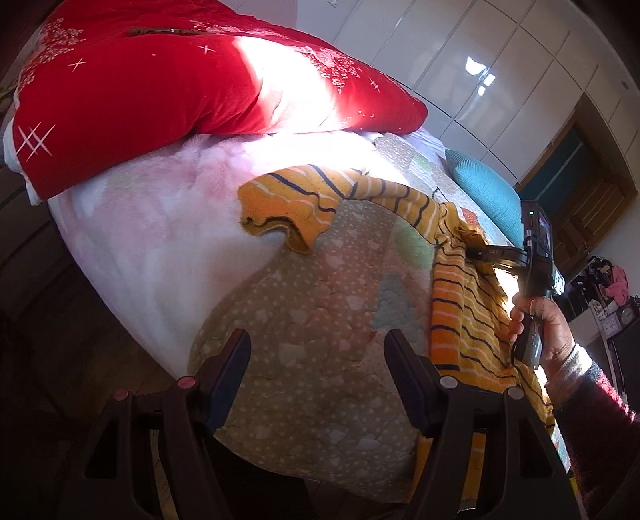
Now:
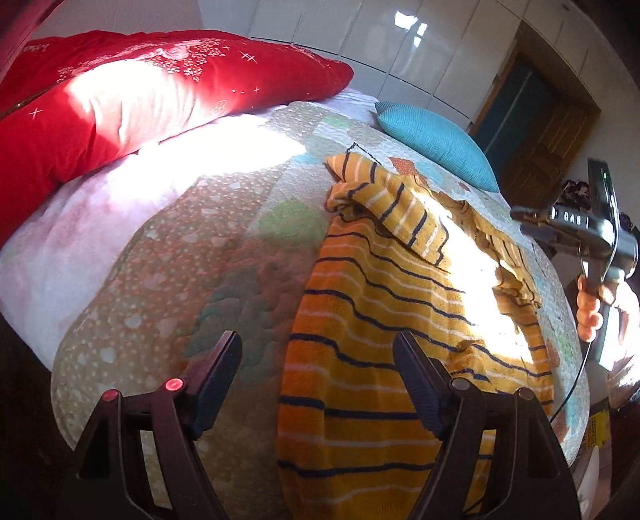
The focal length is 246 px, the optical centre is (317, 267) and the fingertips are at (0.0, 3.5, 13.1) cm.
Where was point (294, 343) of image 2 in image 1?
[437, 331]
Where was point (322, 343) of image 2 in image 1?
[455, 332]
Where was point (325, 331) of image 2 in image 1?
[455, 326]
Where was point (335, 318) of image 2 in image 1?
[459, 320]
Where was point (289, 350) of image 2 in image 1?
[433, 335]
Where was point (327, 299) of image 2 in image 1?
[452, 307]
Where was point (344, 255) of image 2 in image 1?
[454, 279]
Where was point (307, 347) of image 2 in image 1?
[448, 334]
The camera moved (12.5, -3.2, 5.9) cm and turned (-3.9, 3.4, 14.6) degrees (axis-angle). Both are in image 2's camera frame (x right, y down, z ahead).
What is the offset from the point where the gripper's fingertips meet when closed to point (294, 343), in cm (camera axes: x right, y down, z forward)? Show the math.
Match in image 1: (437, 331)
Lens distortion: too large to triangulate
Estimated depth ≈ 15.5 cm
Right of the camera ≈ -1.5 cm
Down from the camera ≈ 5.0 cm
Offset = (right, down, depth) - fingertips = (-1.5, 5.0, 15.5) - (0.0, 3.5, 13.1) = (-1.5, 1.5, 2.4) cm
Between the fingers? no
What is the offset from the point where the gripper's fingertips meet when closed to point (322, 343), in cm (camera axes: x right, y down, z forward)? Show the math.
Match in image 1: (455, 332)
Lens distortion: too large to triangulate
Estimated depth ≈ 15.1 cm
Right of the camera = (x - centre x) · depth / focal length = (322 - 317) · 15.1 / 246 = 0.3 cm
Down from the camera = (y - centre y) · depth / focal length = (343 - 267) · 15.1 / 246 = 4.7 cm
Offset = (right, down, depth) - fingertips = (0.3, 4.7, 15.1) - (0.0, 3.5, 13.1) = (0.3, 1.2, 2.0) cm
Between the fingers? no
